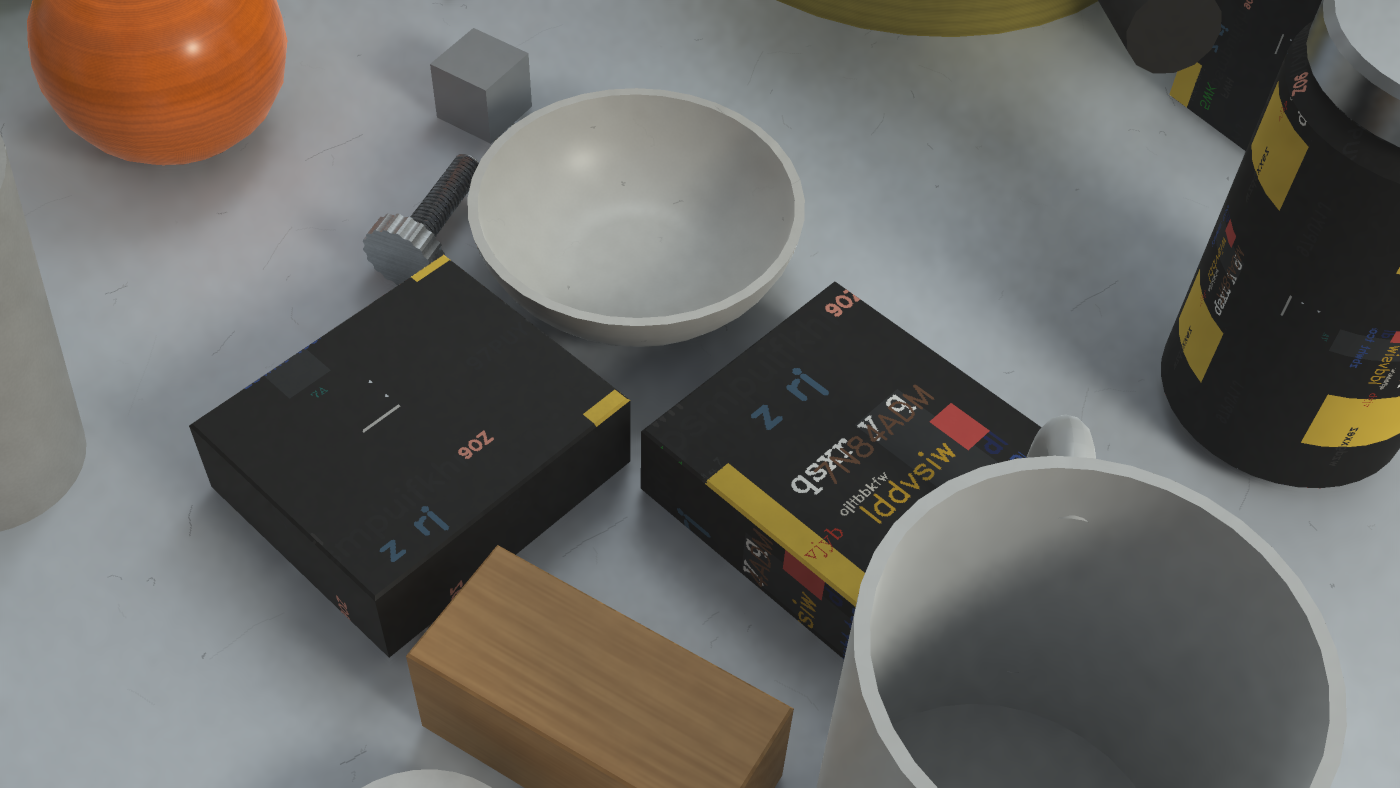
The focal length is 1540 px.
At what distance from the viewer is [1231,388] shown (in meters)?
0.419

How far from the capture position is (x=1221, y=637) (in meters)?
0.320

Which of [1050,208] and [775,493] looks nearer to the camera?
[775,493]

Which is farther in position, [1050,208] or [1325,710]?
[1050,208]

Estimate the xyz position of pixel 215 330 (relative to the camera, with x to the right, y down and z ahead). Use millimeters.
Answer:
(-145, -19, 462)

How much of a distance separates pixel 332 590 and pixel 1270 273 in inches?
9.89

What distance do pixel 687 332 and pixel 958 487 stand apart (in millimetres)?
145

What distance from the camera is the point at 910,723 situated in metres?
0.385

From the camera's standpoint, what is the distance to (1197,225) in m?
0.504

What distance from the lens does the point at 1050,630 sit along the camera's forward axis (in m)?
0.357

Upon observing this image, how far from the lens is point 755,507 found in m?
0.395

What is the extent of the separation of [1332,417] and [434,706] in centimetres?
24.3

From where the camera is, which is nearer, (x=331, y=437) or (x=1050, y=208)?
(x=331, y=437)

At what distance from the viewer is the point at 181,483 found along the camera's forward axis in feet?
1.402

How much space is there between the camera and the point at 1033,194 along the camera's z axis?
1.675 feet

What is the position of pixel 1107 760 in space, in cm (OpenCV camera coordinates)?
(10.0, 9.0, 38.0)

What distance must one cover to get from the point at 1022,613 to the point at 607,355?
0.526 feet
